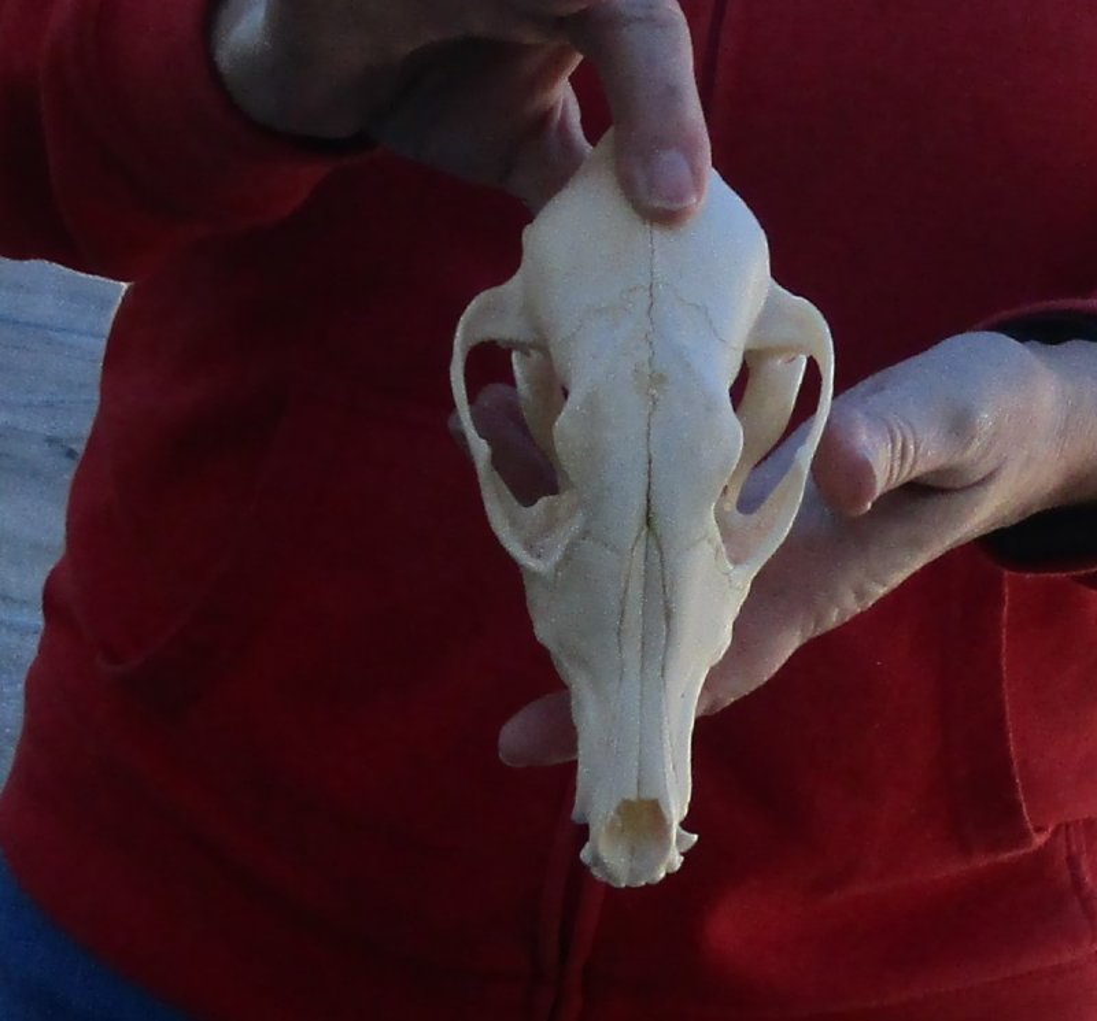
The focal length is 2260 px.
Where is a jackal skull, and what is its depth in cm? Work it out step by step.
Position in the image: (645, 476)
Opposite edges: (612, 147), (634, 881)
Span in pixels = sqrt((634 - 612)^2 + (881 - 147)^2) = 734 px
Physical span ≈ 15.3 cm
Depth = focal length * physical span / span in pixels = 2260 * 15.3 / 734 = 47.1 cm
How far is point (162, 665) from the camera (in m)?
0.616
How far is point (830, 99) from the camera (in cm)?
58.2
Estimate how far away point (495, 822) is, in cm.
60.7
